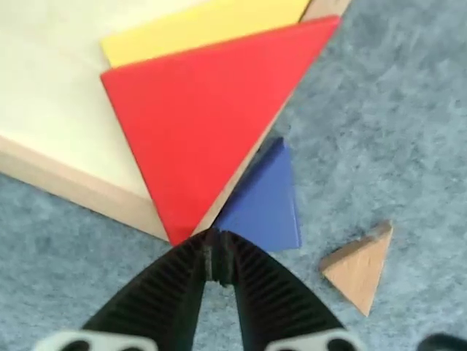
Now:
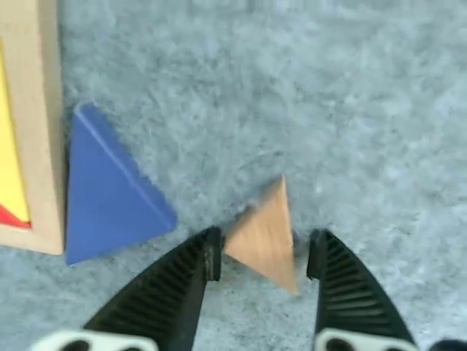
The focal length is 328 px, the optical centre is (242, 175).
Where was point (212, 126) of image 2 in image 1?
[364, 175]
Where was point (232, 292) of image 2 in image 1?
hidden
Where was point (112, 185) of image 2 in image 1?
[274, 202]
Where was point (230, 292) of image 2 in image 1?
hidden
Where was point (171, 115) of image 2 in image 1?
[338, 160]
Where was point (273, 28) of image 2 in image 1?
[441, 122]
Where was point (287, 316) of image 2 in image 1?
hidden
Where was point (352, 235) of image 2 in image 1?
[422, 277]
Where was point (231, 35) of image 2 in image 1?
[411, 119]
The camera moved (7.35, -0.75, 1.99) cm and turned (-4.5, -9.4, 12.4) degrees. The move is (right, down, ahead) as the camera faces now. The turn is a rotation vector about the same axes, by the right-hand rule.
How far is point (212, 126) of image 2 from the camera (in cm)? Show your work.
Match in image 1: (364, 175)
Lens distortion: small
With the camera's turn undone = (364, 175) rotated by (4.5, 9.4, -12.4) degrees = (424, 114)
Disparity in x = 424 - 212 = 212 px
Pixels from centre = 424 - 242 = 182 px
Depth = (focal length * move right - pixels from centre * move ahead) / disparity = (328 * 7.35 - 182 * 1.99) / 212 = (2410.8 - 362.18) / 212 = 2048.62 / 212 = 9.7 cm
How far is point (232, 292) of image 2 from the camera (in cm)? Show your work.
Match in image 1: hidden, so can't triangulate
Estimated depth ≈ 14.1 cm
